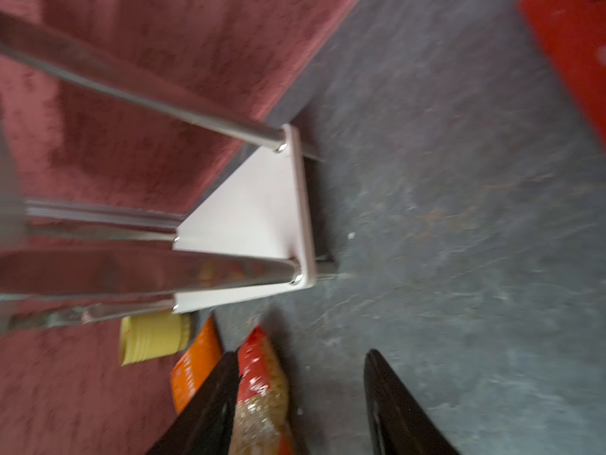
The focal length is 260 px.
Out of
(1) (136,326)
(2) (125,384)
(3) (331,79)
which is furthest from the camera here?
(2) (125,384)

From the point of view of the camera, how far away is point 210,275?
21.5 centimetres

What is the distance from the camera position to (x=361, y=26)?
1.092 feet

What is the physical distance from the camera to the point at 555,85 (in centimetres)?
19.1

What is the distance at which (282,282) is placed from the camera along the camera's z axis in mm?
276

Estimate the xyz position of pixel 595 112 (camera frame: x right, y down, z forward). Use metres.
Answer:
(0.180, -0.066, 0.160)

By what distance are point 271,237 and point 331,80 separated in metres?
0.23

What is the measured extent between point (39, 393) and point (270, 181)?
0.73 meters

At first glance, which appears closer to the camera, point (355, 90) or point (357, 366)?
point (357, 366)

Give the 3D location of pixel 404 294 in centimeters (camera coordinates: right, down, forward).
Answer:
(10.2, 6.3, 26.3)

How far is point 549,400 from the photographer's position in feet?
0.60

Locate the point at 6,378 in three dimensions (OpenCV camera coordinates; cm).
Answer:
(-65.3, 31.1, 55.0)

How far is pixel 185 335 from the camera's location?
63.4cm

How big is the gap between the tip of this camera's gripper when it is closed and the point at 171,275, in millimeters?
140

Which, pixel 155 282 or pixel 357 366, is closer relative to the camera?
pixel 155 282

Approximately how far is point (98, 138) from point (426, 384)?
0.67 m

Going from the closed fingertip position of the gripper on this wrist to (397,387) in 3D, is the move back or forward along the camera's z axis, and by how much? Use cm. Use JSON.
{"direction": "back", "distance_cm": 2.0}

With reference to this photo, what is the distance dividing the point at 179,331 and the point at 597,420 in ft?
2.23

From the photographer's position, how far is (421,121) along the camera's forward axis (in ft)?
0.86

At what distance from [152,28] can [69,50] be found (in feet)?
0.69

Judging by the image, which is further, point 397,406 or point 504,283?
point 504,283

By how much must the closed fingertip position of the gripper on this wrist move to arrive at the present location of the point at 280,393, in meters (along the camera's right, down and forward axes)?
(-0.028, 0.163, 0.258)

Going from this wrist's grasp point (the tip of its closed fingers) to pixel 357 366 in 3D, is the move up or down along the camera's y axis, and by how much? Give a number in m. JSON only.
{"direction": "down", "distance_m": 0.100}

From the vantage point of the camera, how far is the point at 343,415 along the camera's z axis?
30.5cm

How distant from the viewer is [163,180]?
689mm

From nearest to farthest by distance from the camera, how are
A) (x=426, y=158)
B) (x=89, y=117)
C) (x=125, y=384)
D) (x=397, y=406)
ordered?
(x=397, y=406) < (x=426, y=158) < (x=89, y=117) < (x=125, y=384)

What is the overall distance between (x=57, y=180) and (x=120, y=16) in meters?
0.49
